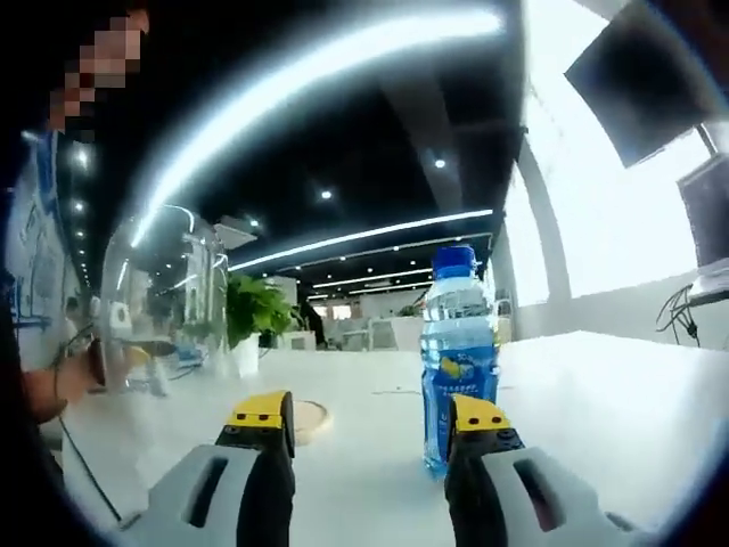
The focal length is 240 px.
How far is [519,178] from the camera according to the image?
102.33 inches

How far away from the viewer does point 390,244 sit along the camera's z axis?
16.735ft

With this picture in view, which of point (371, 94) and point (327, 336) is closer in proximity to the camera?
point (371, 94)

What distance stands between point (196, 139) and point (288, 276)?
4232mm

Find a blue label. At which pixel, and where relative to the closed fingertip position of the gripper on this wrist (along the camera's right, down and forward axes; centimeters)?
(458, 359), offset (5.0, 0.3, 3.6)

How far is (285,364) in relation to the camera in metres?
0.86

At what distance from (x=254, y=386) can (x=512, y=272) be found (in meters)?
4.27

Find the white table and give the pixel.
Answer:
(615,410)

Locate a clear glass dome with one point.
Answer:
(160, 303)

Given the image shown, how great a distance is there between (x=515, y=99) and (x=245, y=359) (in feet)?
10.16

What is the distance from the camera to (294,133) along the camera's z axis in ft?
6.99

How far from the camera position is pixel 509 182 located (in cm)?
313.8

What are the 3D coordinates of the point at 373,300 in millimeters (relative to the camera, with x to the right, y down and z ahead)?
(-40, 496, 5856)

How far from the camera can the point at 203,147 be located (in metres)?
1.72

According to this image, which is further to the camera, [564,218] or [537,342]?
[564,218]

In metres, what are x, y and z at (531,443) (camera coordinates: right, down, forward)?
(0.167, 0.174, 0.170)

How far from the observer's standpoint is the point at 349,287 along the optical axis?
227.31 inches

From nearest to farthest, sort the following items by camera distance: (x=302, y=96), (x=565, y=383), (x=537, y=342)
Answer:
(x=565, y=383)
(x=537, y=342)
(x=302, y=96)

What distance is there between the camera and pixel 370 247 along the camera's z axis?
16.886 ft

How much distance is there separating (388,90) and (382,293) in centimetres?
457.1
